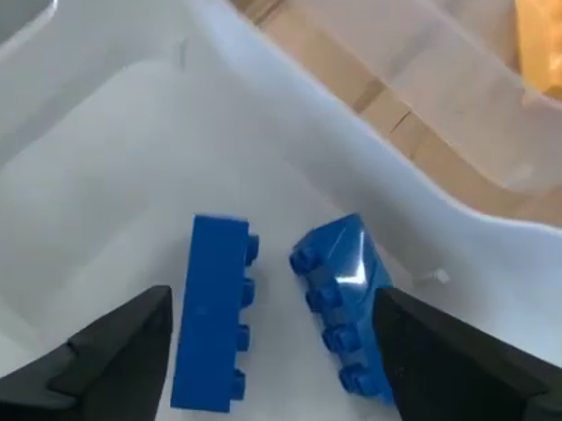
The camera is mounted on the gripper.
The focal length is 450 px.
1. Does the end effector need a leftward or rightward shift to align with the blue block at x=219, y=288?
left
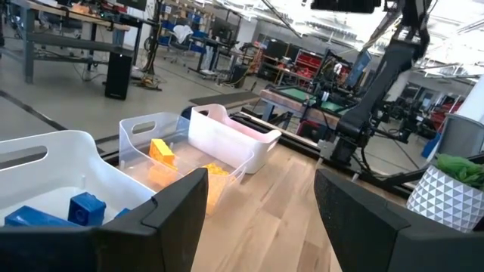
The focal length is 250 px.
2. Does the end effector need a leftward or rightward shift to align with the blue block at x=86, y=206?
left
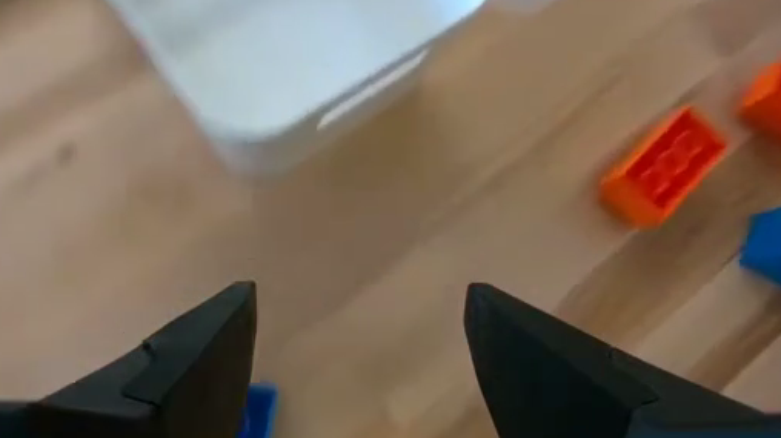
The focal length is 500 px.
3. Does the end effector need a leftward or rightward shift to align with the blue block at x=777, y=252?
right
